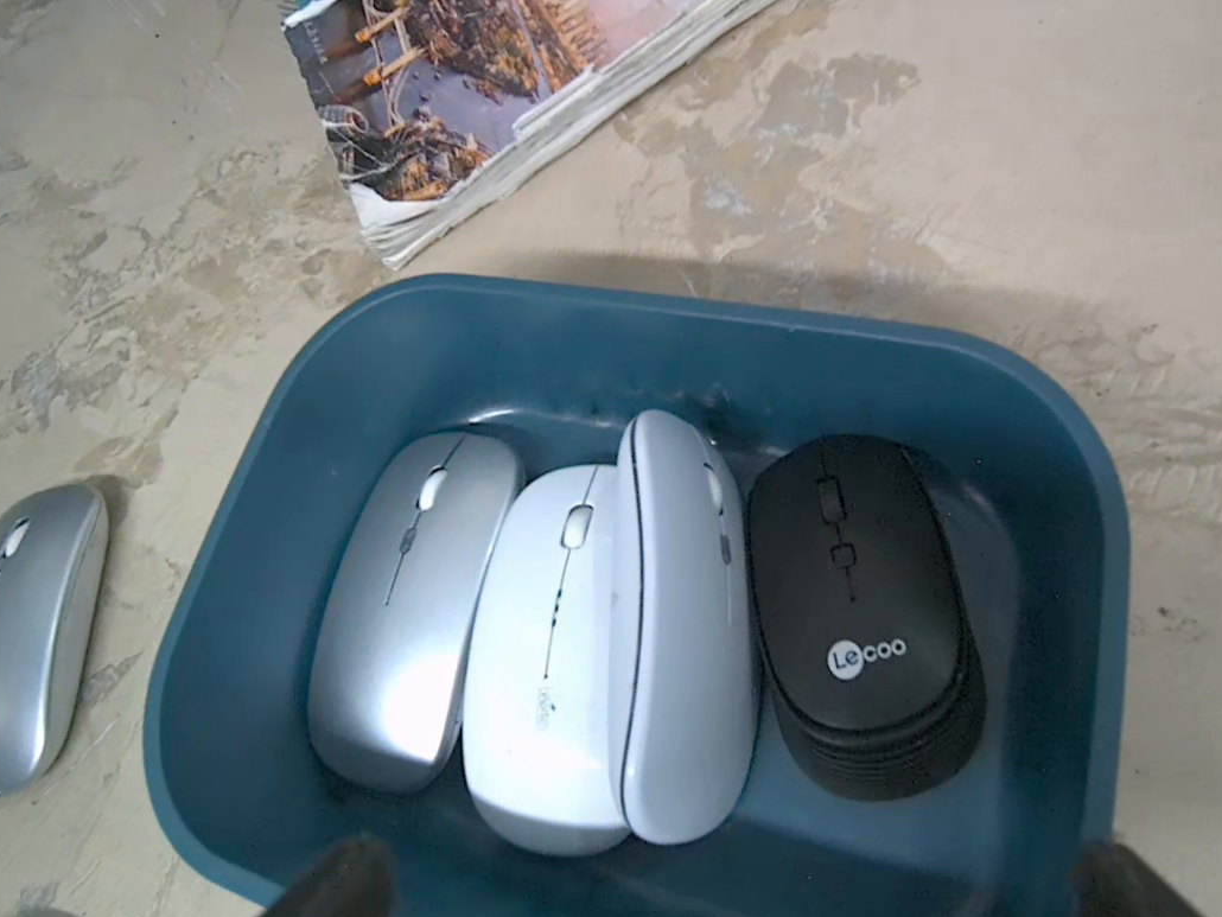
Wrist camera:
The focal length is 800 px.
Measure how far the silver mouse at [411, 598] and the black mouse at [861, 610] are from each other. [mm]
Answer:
145mm.
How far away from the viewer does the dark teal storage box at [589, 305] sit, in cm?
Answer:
23.7cm.
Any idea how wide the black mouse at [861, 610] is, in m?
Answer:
0.057m.
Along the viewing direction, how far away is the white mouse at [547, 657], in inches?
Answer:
9.2in.
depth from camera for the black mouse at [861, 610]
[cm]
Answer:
21.8cm.
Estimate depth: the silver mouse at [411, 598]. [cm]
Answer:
25.9cm.
